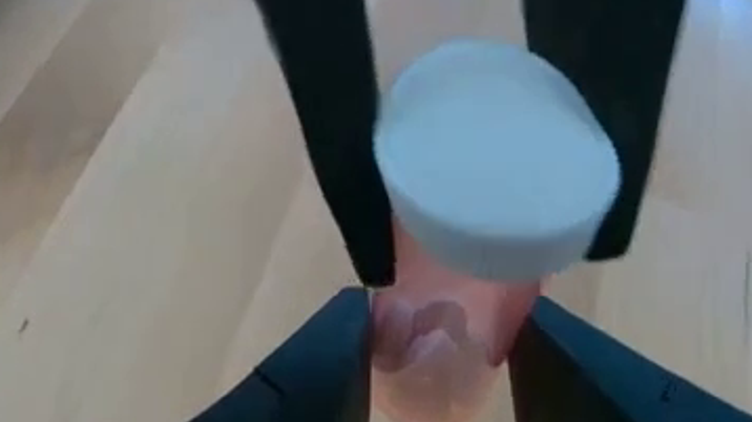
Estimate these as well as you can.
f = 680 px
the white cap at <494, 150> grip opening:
0.032 m
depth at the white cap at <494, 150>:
0.083 m
